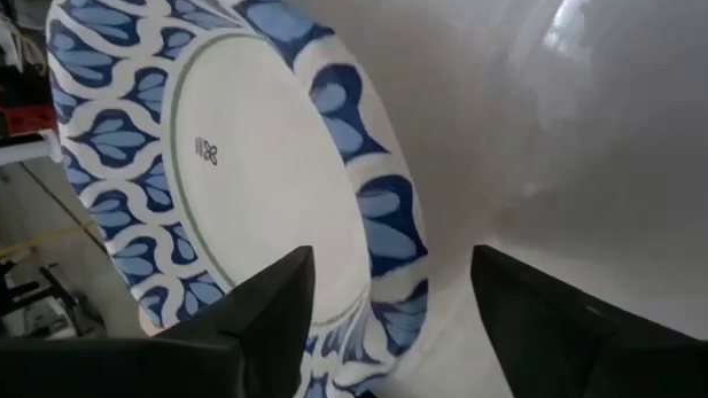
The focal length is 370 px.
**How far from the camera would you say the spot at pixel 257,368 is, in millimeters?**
66

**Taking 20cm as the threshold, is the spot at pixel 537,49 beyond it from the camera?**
No

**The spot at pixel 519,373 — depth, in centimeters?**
7.9

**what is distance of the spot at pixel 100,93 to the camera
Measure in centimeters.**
15.3

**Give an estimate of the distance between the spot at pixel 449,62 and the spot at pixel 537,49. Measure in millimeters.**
22

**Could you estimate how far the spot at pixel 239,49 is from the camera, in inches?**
5.4

